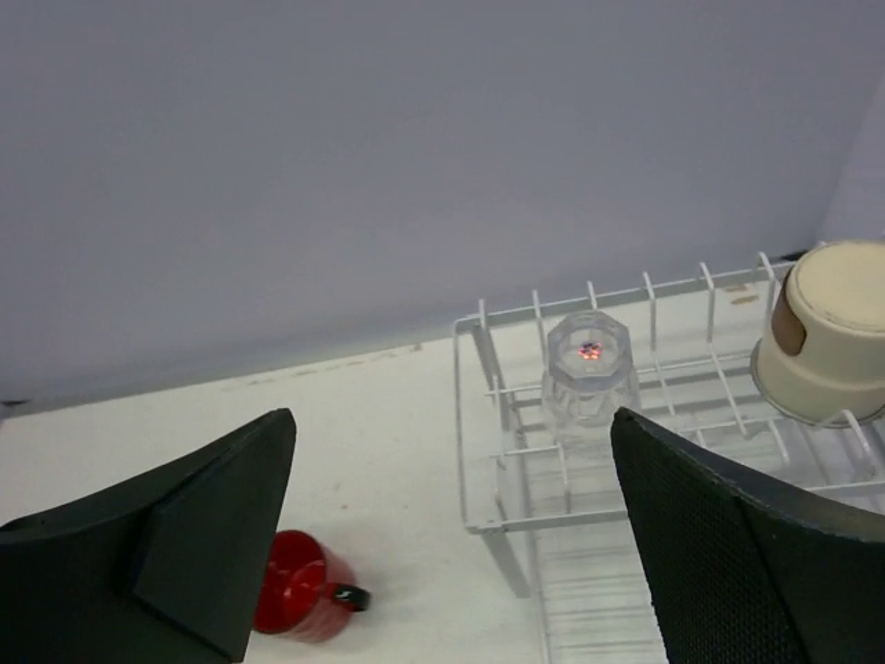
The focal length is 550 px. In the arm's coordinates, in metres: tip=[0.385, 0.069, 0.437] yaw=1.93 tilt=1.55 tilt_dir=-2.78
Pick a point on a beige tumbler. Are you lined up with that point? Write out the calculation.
Beige tumbler: at (830, 332)
Going straight down, the gripper lands at: (572, 652)
Error right in the picture: about 0.162 m
Error up in the picture: about 0.088 m
Picture right, in the arm's axes = (cos(yaw), sin(yaw)) = (cos(1.93), sin(1.93)) = (-0.352, 0.936)
Picture up, in the arm's axes = (-sin(yaw), cos(yaw)) = (-0.936, -0.352)
Move = error right * picture right + error up * picture up = 0.162 * (-0.352, 0.936) + 0.088 * (-0.936, -0.352) = (-0.139, 0.121) m
Goal = tip + move = (0.385, 0.069) + (-0.139, 0.121) = (0.246, 0.190) m
Distance to move = sqrt((-0.139)^2 + 0.121^2) = 0.184 m
Lined up (within 0.02 m)? 0.184 >= 0.02, so no
